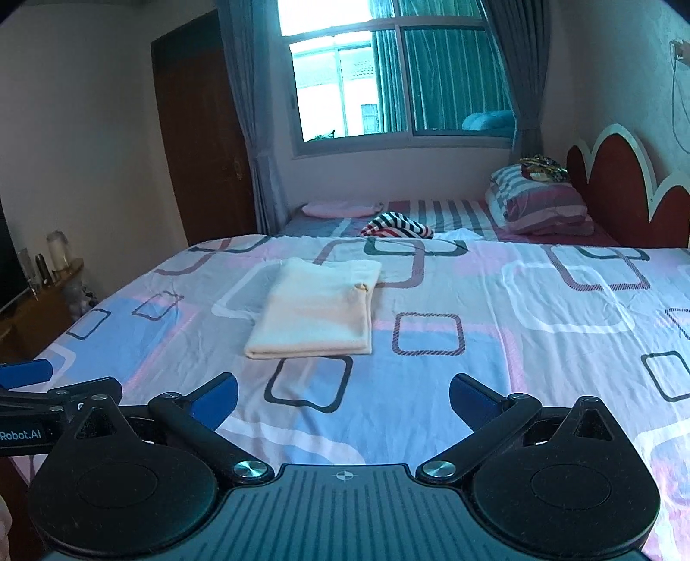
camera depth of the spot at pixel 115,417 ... 0.2 feet.
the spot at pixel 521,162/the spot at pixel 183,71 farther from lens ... The spot at pixel 183,71.
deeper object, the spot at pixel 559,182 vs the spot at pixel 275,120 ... The spot at pixel 275,120.
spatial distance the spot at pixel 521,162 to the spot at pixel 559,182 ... 1.2 feet.
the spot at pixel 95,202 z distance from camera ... 5.8 feet.
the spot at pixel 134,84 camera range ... 5.9 feet.
